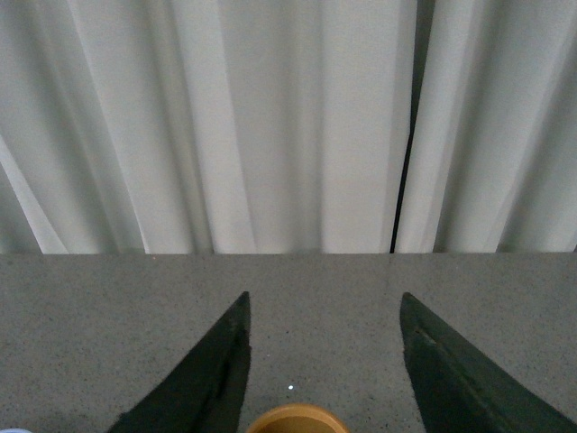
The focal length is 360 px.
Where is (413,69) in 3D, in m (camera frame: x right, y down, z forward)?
(0.177, -0.217, 0.508)

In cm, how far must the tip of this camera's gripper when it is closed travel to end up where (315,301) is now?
44.3

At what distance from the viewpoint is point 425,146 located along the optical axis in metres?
0.525

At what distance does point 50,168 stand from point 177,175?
190mm

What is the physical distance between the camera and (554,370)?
0.422 metres

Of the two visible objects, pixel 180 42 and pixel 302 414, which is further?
pixel 180 42

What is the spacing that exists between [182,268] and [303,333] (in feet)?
0.816

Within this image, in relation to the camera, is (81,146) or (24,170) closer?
(24,170)

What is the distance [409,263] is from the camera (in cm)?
60.3

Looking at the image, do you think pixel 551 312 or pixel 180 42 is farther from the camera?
pixel 551 312

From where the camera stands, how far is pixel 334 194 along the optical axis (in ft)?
1.863

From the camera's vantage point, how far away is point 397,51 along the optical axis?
44.5cm

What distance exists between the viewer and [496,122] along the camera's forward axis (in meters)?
0.514

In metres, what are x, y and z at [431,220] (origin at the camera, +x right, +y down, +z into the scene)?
(0.236, -0.001, 0.595)

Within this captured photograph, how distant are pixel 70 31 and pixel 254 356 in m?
0.491

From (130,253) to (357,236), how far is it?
0.442 meters

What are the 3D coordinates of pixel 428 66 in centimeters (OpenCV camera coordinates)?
(18.6, -20.6, 47.4)

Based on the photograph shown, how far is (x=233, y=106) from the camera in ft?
1.553

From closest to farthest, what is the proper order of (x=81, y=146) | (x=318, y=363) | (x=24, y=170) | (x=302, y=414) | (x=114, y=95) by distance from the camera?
(x=302, y=414)
(x=318, y=363)
(x=114, y=95)
(x=24, y=170)
(x=81, y=146)

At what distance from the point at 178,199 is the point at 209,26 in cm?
27.5

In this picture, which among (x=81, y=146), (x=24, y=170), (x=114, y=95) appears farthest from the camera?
(x=81, y=146)

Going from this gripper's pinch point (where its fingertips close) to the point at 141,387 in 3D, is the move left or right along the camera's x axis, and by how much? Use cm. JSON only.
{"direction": "left", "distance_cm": 18.1}

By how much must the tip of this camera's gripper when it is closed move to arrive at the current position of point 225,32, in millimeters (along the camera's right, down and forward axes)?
(-83, -246, 323)

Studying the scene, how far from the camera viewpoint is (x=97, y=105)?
0.501m

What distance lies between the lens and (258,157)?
53.0 cm

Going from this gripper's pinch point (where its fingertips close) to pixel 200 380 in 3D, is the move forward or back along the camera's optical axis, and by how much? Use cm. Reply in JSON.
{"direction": "back", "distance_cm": 3.3}

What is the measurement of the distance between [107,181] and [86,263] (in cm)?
15.0
